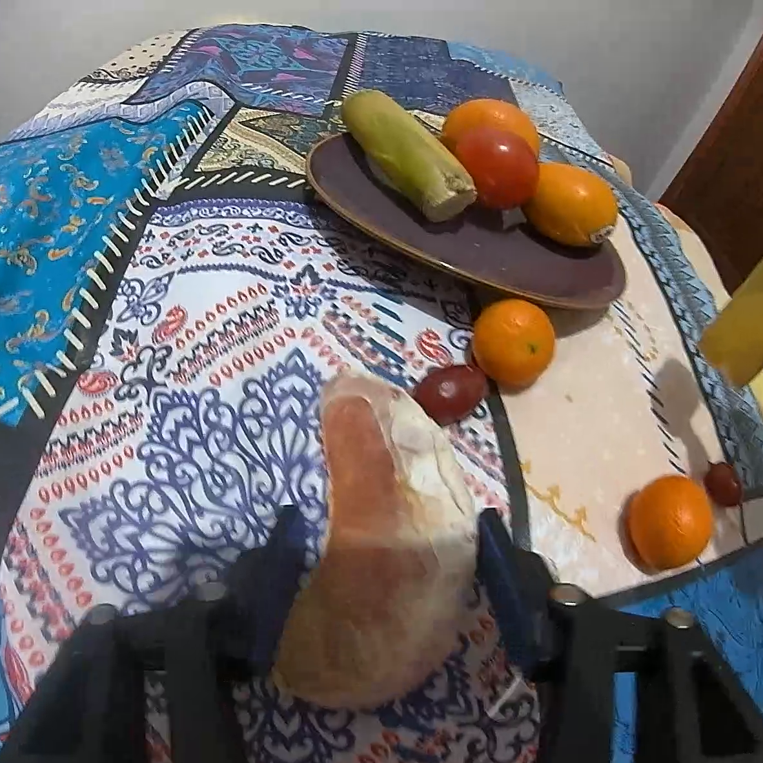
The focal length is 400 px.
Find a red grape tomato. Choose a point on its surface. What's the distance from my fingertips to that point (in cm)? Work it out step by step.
Where the fingertips would meet: pixel (392, 519), depth ≈ 13.1 cm
Red grape tomato: pixel (449, 390), depth ≈ 13.3 cm
Ahead = object depth − fingertip depth = 13.3 − 13.1 = 0.2 cm
Right of the fingertips ≈ 1.9 cm
Down from the fingertips ≈ -4.3 cm
Straight-line distance = √(ahead² + right² + down²) = √(0.2² + 1.9² + (-4.3)²) = 4.7 cm
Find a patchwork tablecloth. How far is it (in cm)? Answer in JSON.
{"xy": [197, 336], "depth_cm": 13.3}
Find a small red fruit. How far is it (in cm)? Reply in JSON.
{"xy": [722, 485], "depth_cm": 15.4}
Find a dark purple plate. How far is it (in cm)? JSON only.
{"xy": [521, 261], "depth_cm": 19.1}
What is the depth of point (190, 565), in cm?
9.7
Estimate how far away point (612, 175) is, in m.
0.332
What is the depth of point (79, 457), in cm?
10.0
